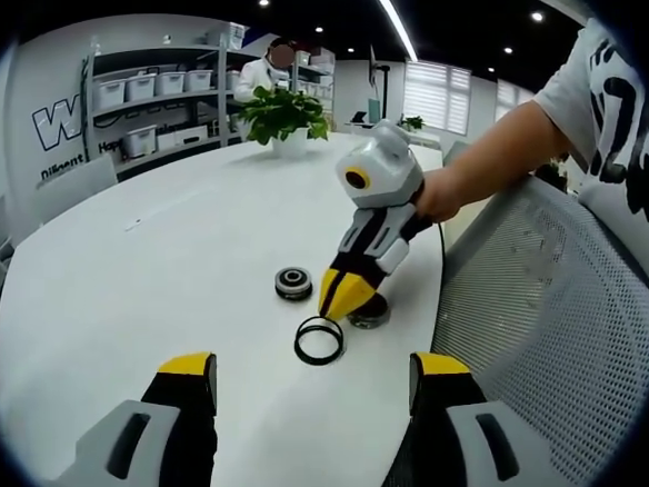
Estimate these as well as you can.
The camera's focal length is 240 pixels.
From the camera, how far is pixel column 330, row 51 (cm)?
383 cm
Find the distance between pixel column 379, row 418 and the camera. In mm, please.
146 mm
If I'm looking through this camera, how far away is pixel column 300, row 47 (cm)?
326 cm
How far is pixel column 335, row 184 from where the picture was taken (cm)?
62 cm
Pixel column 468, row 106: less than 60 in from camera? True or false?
false
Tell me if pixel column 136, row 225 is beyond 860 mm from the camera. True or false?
false
